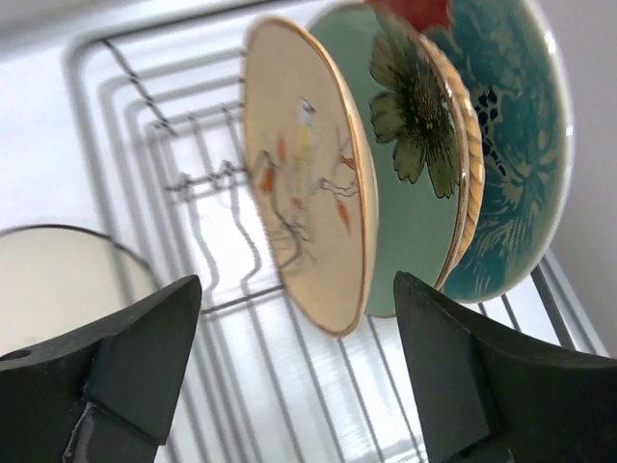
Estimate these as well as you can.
**To open up space between the gripper and the dark flower seen at (x=415, y=145), which way should the gripper move sideways?**
left

**When the beige bird plate seen at (x=304, y=175) is moved to the teal patterned plate seen at (x=511, y=145), does it go right or left in the photo?**
right

**Would the fingertips end up beyond the beige bird plate seen at (x=304, y=175) if the gripper moved forward exactly 160 millimetres? Write 1 for yes and 0 for no.**
1

